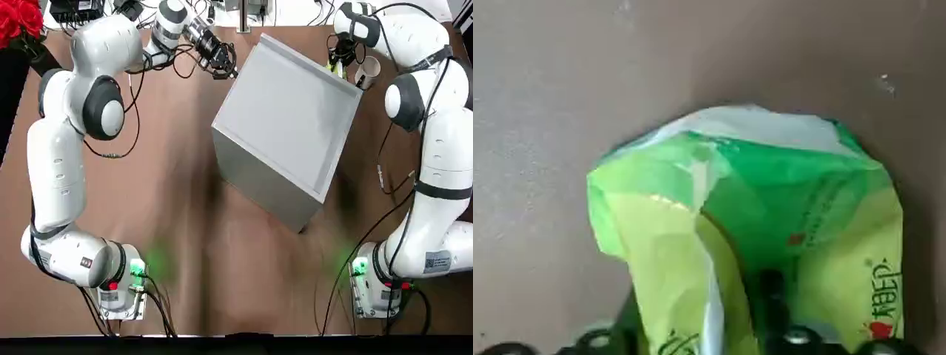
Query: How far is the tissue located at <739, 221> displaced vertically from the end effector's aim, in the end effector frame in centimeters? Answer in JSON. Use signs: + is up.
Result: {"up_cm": 3.1}
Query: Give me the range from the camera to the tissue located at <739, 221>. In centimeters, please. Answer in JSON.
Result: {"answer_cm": 12.9}
